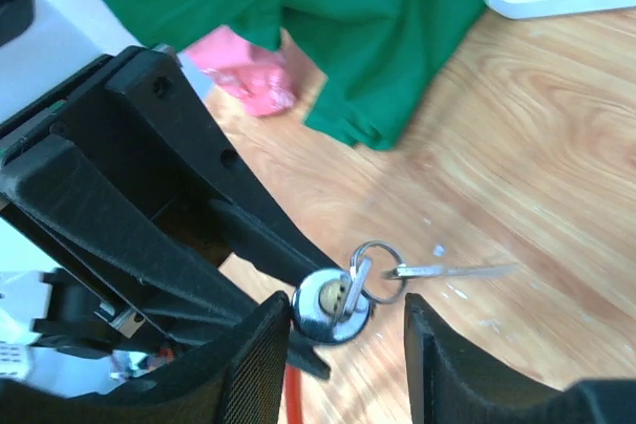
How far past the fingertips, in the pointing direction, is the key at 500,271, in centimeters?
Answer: 11.5 cm
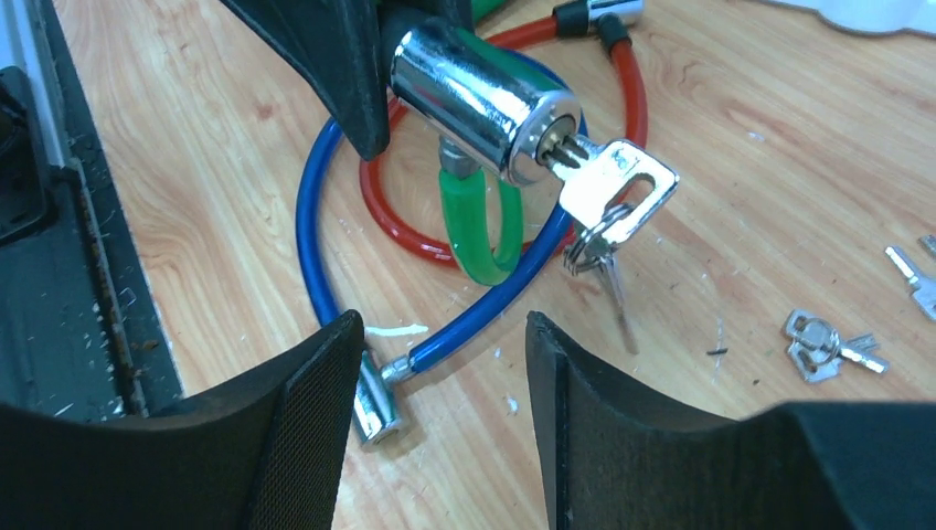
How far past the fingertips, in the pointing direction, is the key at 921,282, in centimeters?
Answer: 5.9 cm
